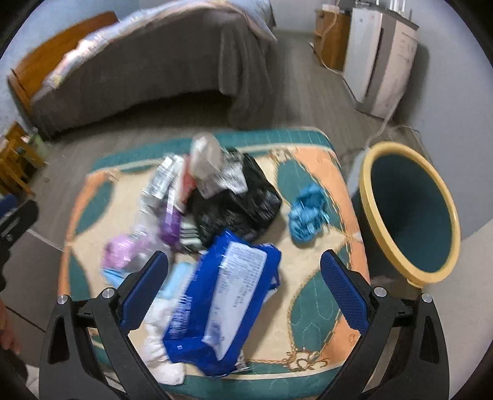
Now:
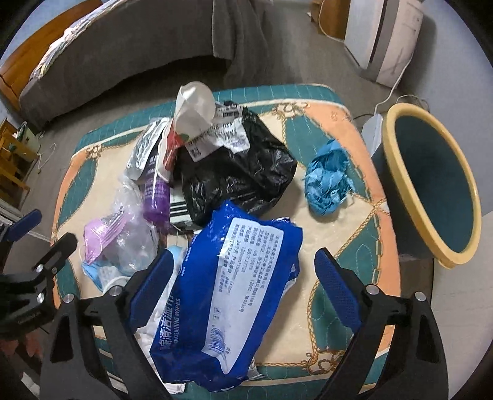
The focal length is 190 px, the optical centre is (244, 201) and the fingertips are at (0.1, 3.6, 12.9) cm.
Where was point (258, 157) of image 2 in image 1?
[253, 197]
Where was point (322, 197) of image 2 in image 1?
[301, 229]
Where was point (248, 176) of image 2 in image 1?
[244, 211]
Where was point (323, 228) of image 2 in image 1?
[302, 253]
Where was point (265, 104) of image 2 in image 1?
[262, 148]
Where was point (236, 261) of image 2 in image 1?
[233, 271]
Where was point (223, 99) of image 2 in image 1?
[227, 144]
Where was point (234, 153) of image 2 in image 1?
[235, 194]
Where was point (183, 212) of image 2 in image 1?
[192, 236]
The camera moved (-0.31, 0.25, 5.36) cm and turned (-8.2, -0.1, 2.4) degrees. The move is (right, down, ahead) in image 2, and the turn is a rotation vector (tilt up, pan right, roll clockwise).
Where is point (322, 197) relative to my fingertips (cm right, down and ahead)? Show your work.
Same point in image 1: (301, 229)
Lens distortion: too large to triangulate
Estimated depth: about 16.0 cm
Right of the camera: about 7.0 cm
Down from the camera: about -0.3 cm
Offset = (right, down, depth) - fingertips = (7.0, -0.3, 16.0) - (0.1, 3.6, 12.9) = (6.9, -3.9, 3.1) cm
Would the fingertips close on that exact spot? no
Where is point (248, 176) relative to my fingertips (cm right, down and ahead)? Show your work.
Same point in image 1: (244, 211)
Lens distortion: small
With the camera's turn undone = (244, 211) rotated by (8.2, 0.1, -2.4) degrees = (244, 184)
Shift in y = 184 - 176 = 8 px, too small to triangulate
Estimated depth: about 16.7 cm
Right of the camera = (x - centre x) * depth / focal length = (248 - 244) * 16.7 / 190 = 0.4 cm
Down from the camera = (y - centre y) * depth / focal length = (176 - 201) * 16.7 / 190 = -2.2 cm
Offset = (right, down, depth) - fingertips = (0.4, -2.2, 16.7) - (0.1, 3.6, 12.9) = (0.3, -5.8, 3.8) cm
Would the fingertips close on that exact spot? no
